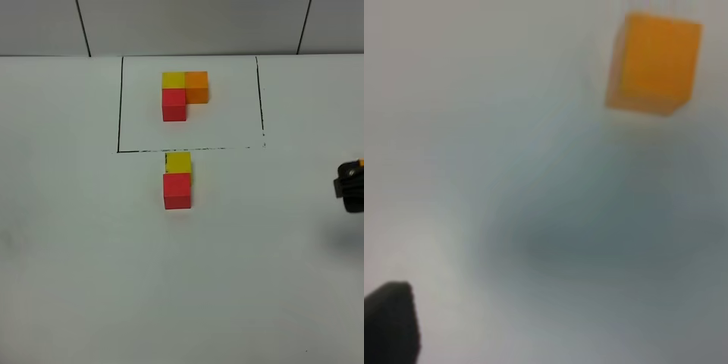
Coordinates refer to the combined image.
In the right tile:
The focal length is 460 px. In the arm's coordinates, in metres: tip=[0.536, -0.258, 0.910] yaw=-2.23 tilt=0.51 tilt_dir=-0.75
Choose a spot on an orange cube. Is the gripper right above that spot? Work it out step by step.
Orange cube: at (654, 65)
Where the gripper would land: (559, 262)
Error right in the image ≈ 0.045 m
Error up in the image ≈ 0.102 m
Image right, in the arm's axes = (cos(yaw), sin(yaw)) = (cos(-2.23), sin(-2.23)) = (-0.612, -0.790)
Image up, in the arm's axes = (-sin(yaw), cos(yaw)) = (0.790, -0.612)
Move = error right * image right + error up * image up = 0.045 * (-0.612, -0.790) + 0.102 * (0.790, -0.612) = (0.053, -0.098) m
New position = tip + move = (0.536, -0.258) + (0.053, -0.098) = (0.589, -0.356) m
Length of the move = sqrt(0.053^2 + (-0.098)^2) = 0.111 m
Lined up (within 0.02 m)? 0.111 >= 0.02, so no
